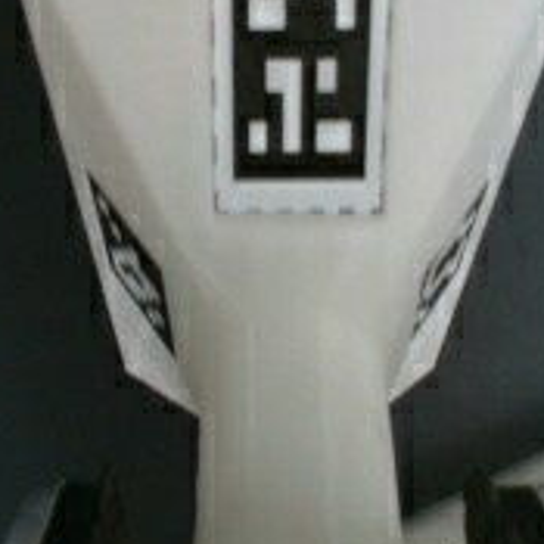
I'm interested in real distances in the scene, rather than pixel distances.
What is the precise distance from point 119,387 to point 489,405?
16.7 centimetres

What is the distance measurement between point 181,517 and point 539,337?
17.0 cm

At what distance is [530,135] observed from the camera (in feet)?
0.74

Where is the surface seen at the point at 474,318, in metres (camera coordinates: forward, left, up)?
(0.226, -0.093, -0.012)

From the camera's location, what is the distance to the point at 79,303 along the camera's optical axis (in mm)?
206

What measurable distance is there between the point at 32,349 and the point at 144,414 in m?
0.05

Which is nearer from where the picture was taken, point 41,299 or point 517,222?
point 41,299

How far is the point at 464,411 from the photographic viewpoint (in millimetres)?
228

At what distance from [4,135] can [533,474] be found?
9.55 inches

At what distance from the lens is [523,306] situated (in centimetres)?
22.9

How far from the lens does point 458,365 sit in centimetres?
22.6

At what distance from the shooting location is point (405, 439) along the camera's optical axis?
225mm

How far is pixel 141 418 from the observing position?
21.1 cm

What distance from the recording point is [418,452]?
0.741 feet

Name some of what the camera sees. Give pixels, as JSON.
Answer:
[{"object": "large tag", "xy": [303, 63]}]

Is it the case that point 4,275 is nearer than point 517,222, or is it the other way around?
point 4,275

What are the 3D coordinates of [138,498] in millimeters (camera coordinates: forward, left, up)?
(212, 57, -55)
